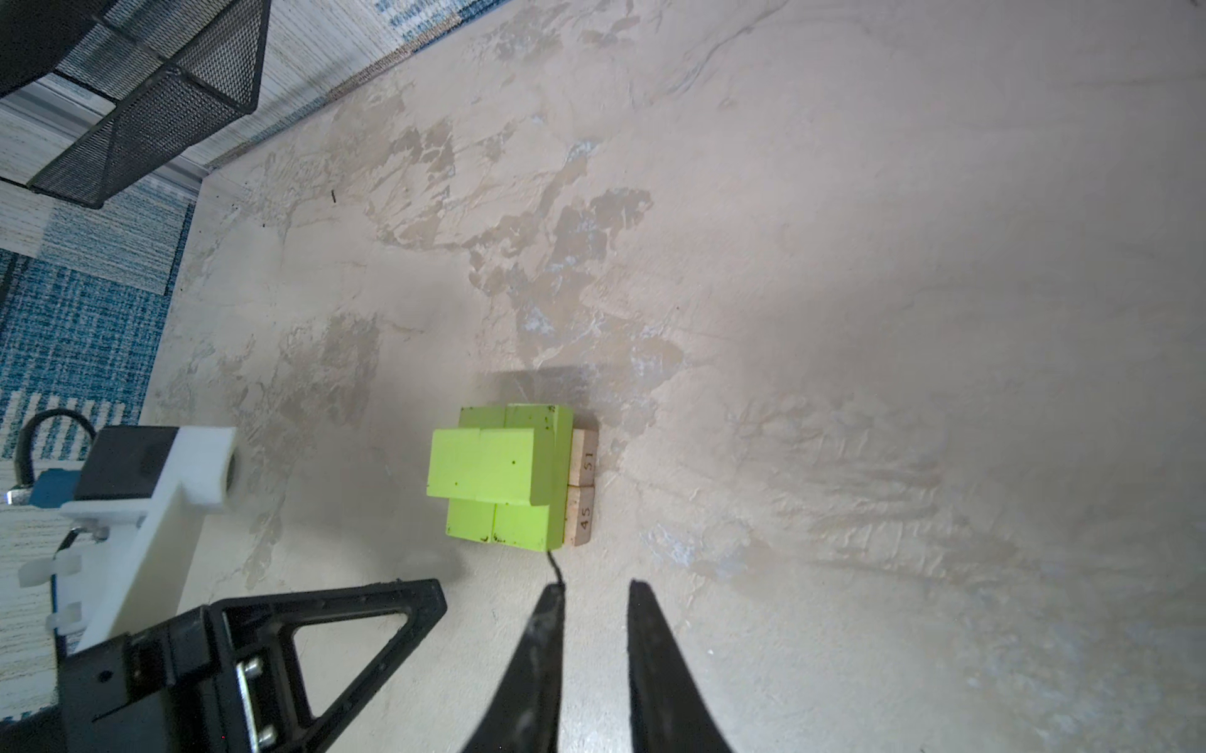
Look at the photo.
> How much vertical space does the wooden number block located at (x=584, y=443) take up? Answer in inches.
0.6in
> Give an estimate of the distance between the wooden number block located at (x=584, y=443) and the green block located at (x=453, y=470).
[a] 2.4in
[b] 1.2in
[a] 2.4in
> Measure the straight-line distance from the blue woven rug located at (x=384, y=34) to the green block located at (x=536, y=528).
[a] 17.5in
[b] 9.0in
[a] 17.5in
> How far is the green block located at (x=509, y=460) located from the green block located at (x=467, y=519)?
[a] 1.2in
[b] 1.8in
[b] 1.8in
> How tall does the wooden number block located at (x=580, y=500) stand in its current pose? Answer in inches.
0.6in
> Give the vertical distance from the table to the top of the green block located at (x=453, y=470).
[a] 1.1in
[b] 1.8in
[b] 1.8in
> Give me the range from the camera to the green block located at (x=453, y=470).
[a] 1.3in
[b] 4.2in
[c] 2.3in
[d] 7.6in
[d] 7.6in
